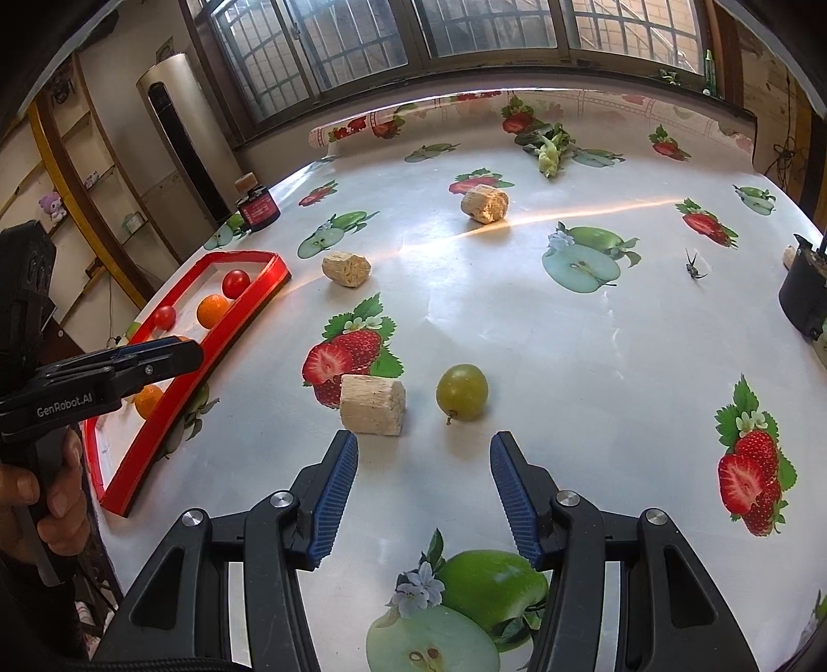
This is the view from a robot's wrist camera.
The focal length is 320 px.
the beige block grasp width: 0.03 meters
closer to camera (the leafy vegetable vs the beige block): The beige block
measured depth of the green grape: 0.15 meters
